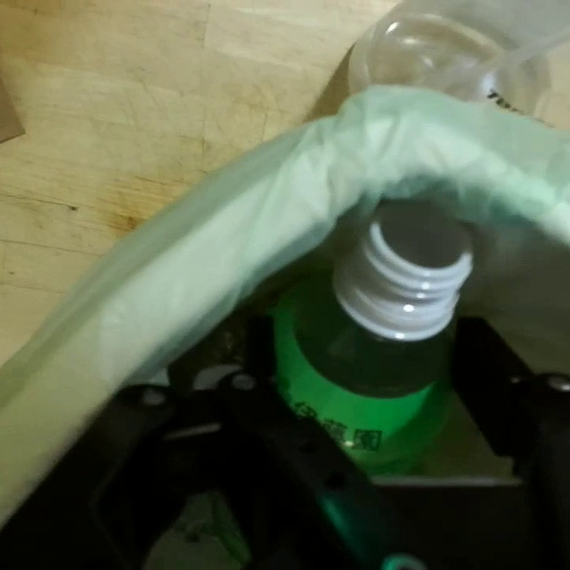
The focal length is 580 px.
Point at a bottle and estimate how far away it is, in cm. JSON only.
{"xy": [363, 335], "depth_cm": 13.6}
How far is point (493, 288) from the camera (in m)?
0.154
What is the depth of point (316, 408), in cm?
14.1
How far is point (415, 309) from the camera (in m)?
0.132
